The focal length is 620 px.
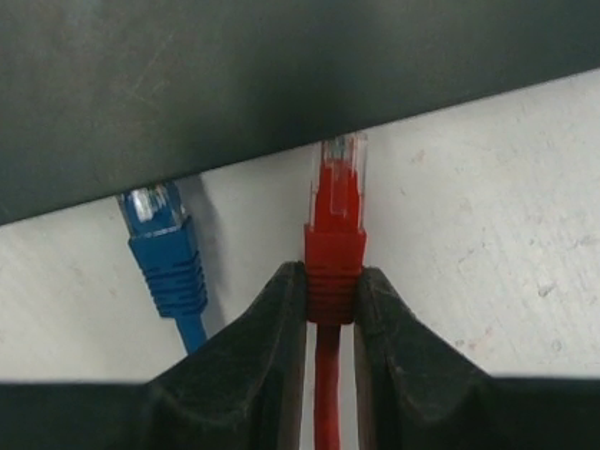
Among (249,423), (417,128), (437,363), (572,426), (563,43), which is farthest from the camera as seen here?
(417,128)

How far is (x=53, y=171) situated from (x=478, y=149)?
0.095 m

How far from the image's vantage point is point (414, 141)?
5.81 inches

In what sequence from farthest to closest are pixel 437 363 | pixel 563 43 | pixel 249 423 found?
1. pixel 563 43
2. pixel 437 363
3. pixel 249 423

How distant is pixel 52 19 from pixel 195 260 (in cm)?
5.9

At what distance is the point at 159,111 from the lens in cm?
12.1

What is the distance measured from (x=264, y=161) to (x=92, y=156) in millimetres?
41

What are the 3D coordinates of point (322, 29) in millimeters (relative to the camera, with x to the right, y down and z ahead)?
(4, -37, 116)

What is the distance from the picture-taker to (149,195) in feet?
0.440

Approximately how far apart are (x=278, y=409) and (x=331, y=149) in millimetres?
68

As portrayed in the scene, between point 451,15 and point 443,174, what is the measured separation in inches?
1.80

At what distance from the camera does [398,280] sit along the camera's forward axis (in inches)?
6.29

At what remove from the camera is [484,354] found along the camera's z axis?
167 mm

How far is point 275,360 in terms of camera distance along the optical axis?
89 mm

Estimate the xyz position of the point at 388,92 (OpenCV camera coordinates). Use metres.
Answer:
(0.017, -0.026, 0.119)

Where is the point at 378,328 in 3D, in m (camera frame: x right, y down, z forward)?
(0.013, 0.017, 0.102)

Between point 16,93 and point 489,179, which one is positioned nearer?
point 16,93

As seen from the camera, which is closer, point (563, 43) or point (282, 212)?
point (563, 43)

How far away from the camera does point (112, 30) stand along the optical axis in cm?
11.6

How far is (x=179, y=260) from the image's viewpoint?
141 millimetres

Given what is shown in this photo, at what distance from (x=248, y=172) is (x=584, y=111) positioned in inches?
3.26

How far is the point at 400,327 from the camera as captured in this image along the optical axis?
10.1 centimetres

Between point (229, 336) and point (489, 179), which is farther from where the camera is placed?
point (489, 179)
